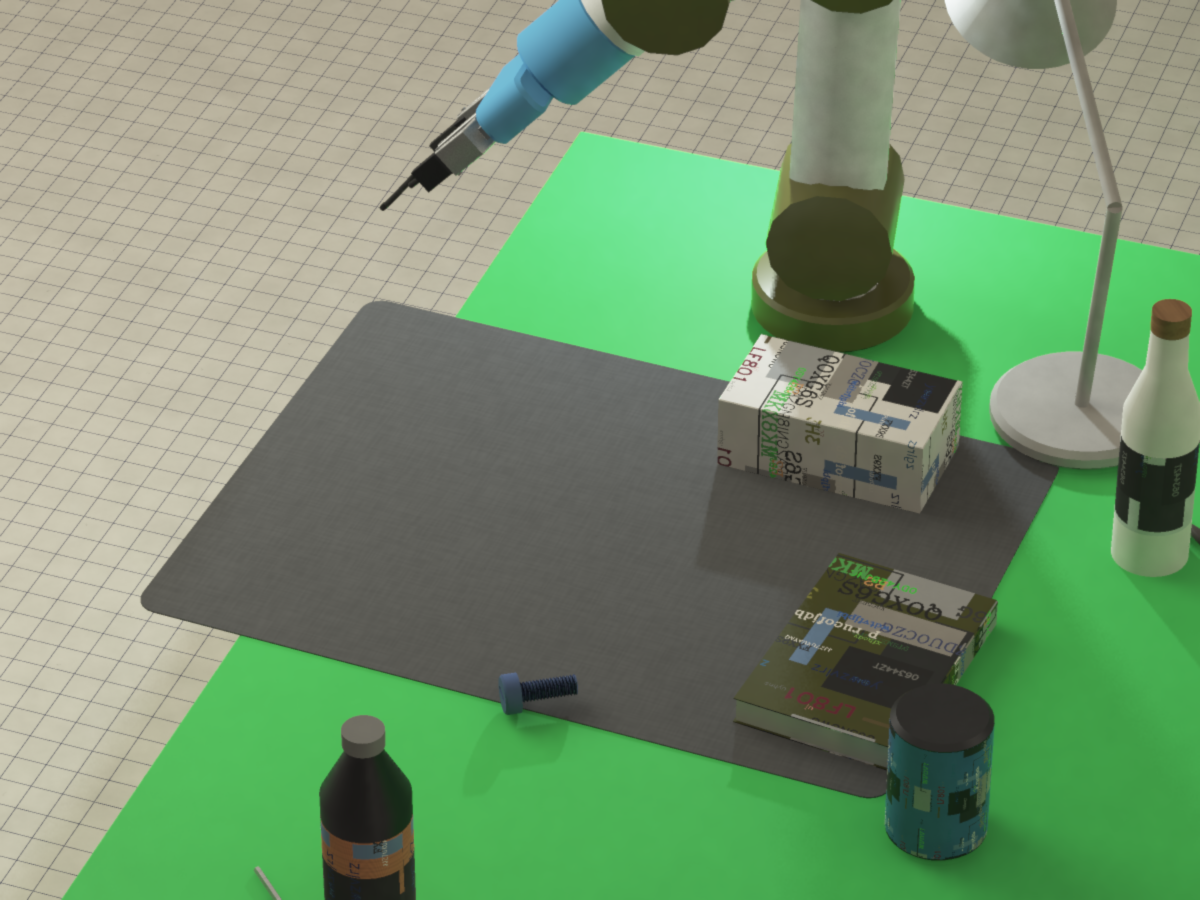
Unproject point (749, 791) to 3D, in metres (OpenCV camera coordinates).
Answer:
(0.109, 0.249, 3.296)

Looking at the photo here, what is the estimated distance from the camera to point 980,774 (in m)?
3.197

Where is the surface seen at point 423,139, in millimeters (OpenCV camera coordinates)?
(-200, -352, 5131)

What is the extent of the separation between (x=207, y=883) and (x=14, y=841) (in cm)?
100.3

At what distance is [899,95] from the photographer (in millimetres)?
5204

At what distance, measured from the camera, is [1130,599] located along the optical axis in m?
3.473

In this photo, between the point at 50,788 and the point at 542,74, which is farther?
the point at 50,788

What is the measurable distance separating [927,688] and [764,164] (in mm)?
1935

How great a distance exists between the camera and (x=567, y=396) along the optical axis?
3682 millimetres

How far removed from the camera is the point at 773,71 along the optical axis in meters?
5.245

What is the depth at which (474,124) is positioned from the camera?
12.070 feet

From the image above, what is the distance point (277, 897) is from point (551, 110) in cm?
210.9

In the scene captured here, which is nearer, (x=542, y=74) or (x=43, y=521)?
(x=542, y=74)

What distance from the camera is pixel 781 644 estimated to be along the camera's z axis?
3.392 m

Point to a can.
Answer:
(939, 771)

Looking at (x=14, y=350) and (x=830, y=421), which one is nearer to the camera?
(x=830, y=421)

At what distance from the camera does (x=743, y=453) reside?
359.1cm

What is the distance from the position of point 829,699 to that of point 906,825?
0.153m
